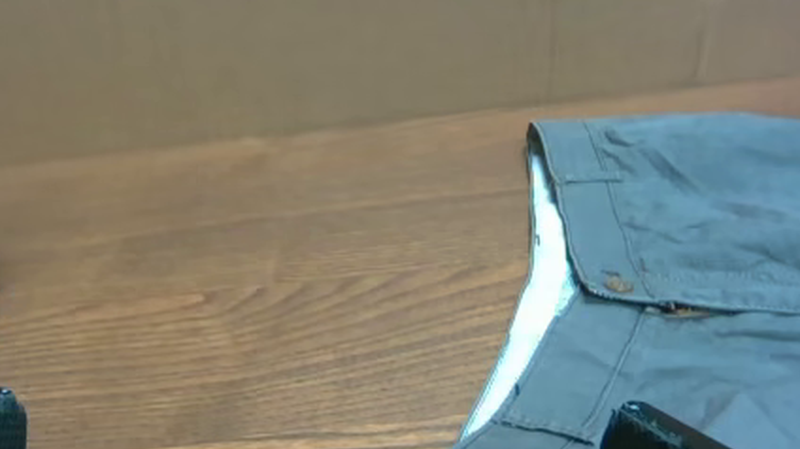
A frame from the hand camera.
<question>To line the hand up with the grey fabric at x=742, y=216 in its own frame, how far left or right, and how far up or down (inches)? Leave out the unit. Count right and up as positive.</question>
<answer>(11.2, -4.4)</answer>
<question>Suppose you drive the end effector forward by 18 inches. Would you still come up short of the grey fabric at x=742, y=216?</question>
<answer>No</answer>
